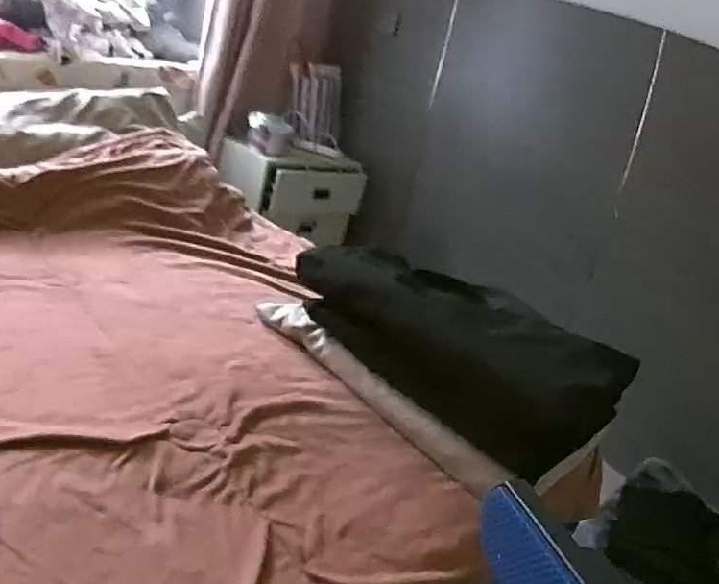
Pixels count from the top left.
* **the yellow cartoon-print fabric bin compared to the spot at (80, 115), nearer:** Can't see any yellow cartoon-print fabric bin
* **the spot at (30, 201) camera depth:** 34.4 inches
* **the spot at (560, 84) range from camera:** 61.1 inches
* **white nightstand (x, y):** (309, 197)
